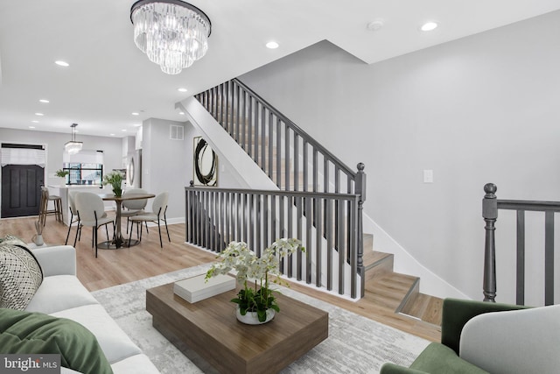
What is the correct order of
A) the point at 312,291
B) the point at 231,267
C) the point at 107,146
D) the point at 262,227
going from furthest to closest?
1. the point at 107,146
2. the point at 262,227
3. the point at 312,291
4. the point at 231,267

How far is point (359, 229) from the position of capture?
8.61 ft

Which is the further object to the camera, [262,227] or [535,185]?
[262,227]

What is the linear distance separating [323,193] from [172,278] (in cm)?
185

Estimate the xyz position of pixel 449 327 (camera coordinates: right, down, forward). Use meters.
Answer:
(0.74, 0.61, 1.26)

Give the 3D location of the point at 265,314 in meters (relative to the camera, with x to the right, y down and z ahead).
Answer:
(-0.08, 0.68, 1.54)

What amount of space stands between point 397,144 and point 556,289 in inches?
75.2

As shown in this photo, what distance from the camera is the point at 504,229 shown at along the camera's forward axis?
2.68 meters

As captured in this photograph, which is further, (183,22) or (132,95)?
(132,95)

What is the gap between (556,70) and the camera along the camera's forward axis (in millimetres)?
2445

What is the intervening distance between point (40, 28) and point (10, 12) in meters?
0.27

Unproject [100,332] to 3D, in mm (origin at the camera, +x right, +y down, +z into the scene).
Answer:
(-764, 618, 1224)

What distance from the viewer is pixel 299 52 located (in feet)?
14.2

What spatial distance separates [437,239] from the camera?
304 centimetres

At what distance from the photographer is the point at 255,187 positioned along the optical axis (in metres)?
3.68

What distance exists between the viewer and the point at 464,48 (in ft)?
9.48

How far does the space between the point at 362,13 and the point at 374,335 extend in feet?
8.24

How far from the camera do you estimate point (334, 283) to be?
2.81 meters

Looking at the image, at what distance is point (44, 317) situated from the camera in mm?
768

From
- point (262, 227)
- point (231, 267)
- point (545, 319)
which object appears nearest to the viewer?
point (545, 319)

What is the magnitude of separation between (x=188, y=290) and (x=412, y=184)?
2587 mm

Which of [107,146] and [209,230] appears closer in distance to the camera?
[209,230]

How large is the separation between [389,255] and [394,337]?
1.42 m
